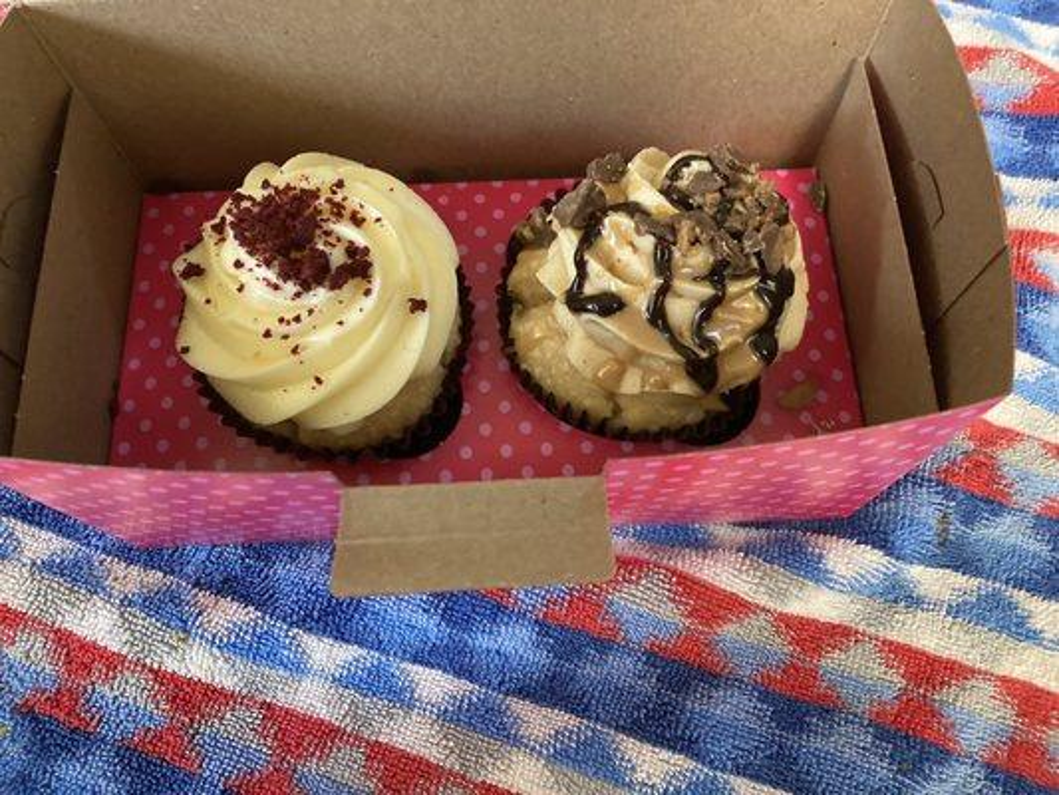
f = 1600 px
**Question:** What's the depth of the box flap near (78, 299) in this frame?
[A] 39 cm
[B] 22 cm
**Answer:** [A] 39 cm

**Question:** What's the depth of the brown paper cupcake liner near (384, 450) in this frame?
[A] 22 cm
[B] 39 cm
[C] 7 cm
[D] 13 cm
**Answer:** [B] 39 cm

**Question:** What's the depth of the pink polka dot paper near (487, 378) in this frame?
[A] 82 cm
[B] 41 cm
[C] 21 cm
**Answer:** [B] 41 cm

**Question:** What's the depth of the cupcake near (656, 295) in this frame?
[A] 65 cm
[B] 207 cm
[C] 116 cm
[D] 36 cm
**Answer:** [D] 36 cm

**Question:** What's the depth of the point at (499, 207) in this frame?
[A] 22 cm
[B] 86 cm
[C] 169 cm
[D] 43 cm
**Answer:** [D] 43 cm

